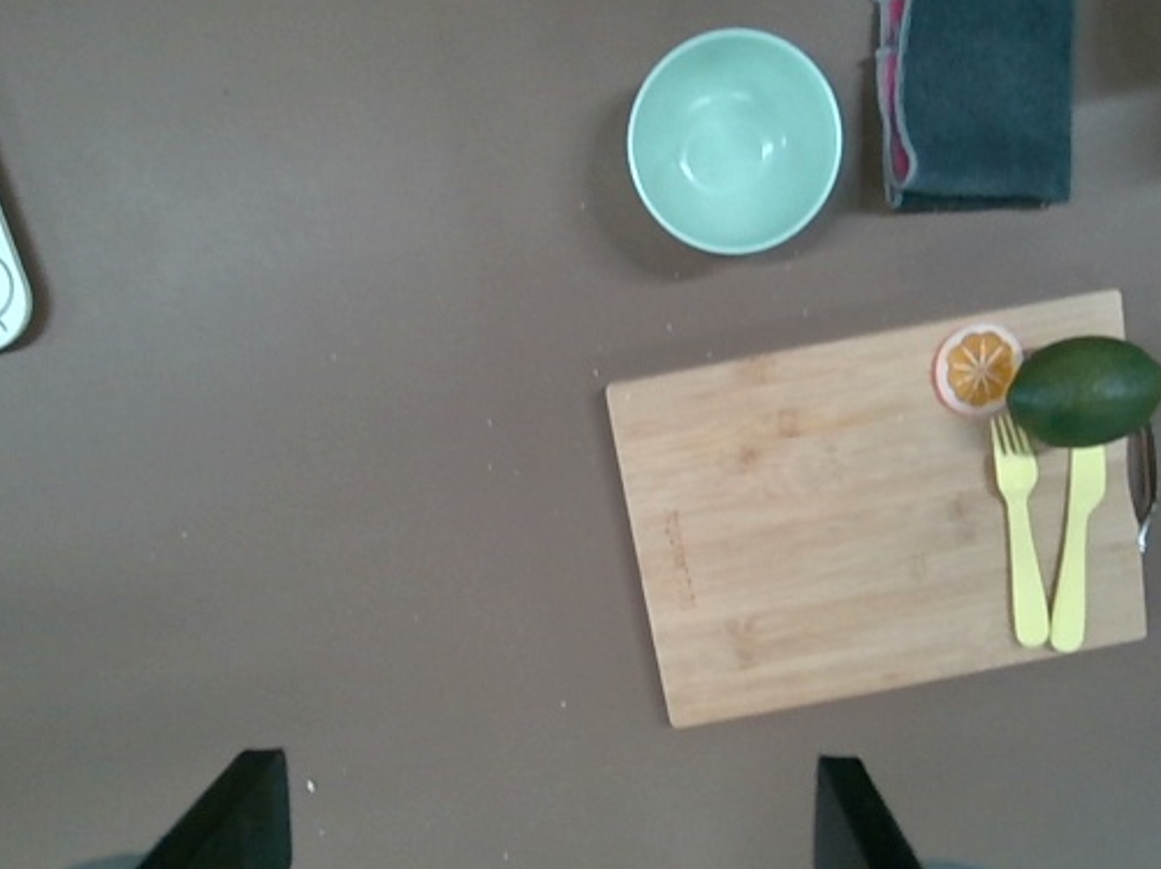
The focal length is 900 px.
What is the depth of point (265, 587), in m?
0.60
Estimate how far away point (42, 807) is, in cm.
62.9
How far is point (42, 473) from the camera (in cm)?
58.7
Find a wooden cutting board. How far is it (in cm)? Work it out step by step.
Location: (816, 515)
Opposite edges: (861, 336), (922, 680)
Apparent span = √((922 − 861)² + (680 − 336)²) = 349 px
Physical span ≈ 23.9 cm
Distance = focal length × physical span ÷ apparent span = 900 × 23.9 ÷ 349 = 61.6 cm
